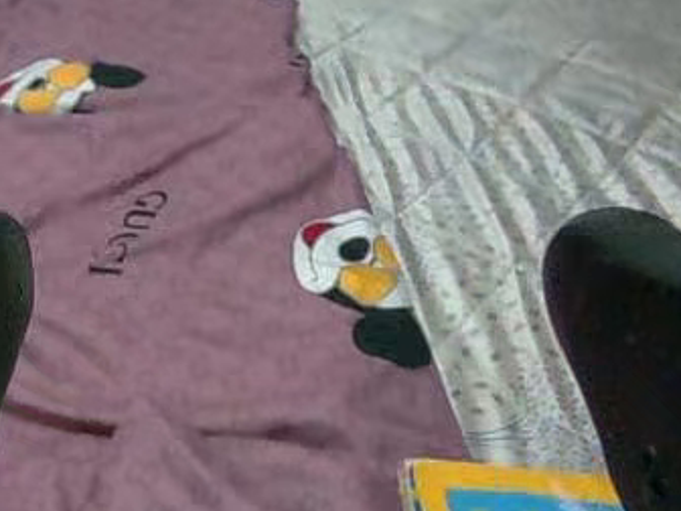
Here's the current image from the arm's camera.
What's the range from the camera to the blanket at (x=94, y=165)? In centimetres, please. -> 59.5cm
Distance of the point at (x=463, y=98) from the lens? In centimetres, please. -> 72.6cm
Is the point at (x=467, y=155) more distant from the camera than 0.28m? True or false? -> True
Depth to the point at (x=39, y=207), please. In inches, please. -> 22.0in
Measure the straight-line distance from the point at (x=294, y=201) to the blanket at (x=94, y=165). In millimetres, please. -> 154mm
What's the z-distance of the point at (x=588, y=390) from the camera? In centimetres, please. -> 9.8cm
